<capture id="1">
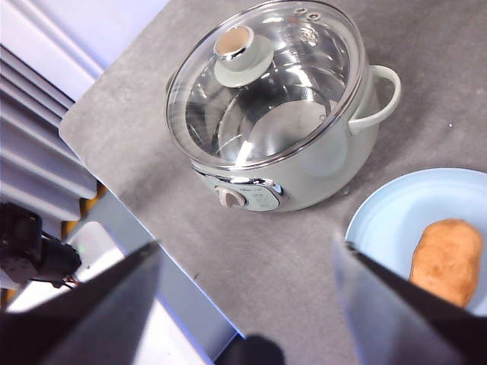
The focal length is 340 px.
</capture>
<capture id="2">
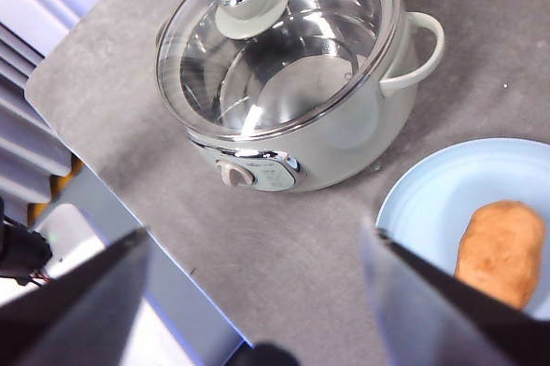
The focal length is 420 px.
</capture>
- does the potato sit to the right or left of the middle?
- right
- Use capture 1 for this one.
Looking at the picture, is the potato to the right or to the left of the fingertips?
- right
